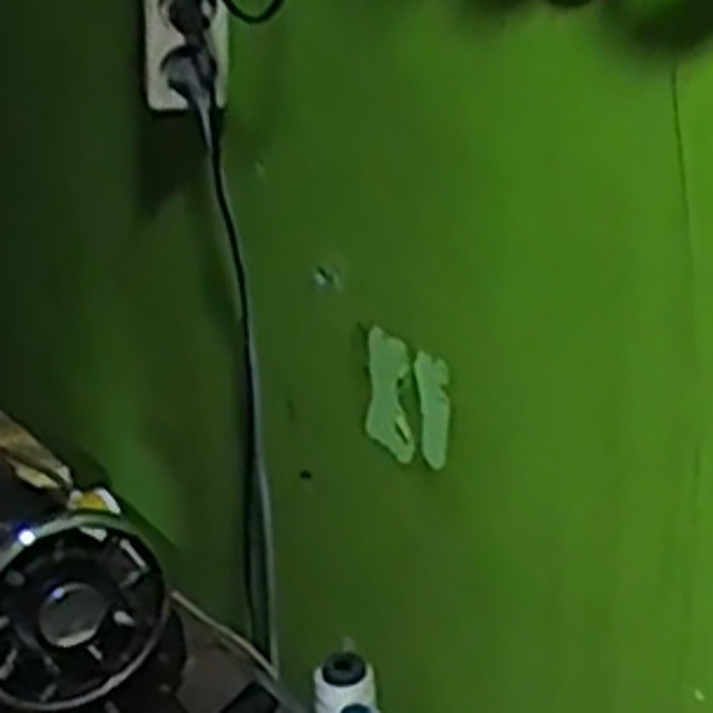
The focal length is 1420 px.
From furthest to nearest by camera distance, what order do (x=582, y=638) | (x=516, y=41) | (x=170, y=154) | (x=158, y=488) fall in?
(x=158, y=488)
(x=170, y=154)
(x=582, y=638)
(x=516, y=41)

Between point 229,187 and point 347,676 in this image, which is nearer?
point 347,676

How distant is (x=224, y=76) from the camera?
3.411 ft

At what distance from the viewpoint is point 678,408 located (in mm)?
707

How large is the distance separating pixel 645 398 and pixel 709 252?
4.07 inches

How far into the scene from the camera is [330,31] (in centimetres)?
94.5

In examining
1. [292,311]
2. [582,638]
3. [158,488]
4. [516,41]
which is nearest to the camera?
[516,41]

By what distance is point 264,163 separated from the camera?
1038 mm

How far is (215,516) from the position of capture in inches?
58.64

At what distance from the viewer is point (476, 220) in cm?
84.2

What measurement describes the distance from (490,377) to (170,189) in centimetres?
50.5

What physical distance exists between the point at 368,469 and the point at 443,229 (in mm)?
227

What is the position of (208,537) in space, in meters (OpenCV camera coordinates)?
(-0.158, 0.194, 1.519)

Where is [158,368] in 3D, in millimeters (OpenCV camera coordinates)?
(-194, 12, 1414)

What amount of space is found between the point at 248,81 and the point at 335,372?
21.5 cm

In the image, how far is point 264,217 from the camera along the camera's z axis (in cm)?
104.1

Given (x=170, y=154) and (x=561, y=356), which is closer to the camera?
(x=561, y=356)

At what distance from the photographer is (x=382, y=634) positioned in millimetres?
1067

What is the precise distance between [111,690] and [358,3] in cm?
49.1

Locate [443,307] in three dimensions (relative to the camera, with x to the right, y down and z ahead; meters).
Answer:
(0.054, -0.031, 0.892)

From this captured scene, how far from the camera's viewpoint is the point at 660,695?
78.2 cm

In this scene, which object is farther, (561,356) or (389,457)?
(389,457)

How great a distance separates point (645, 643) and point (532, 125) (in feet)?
0.963
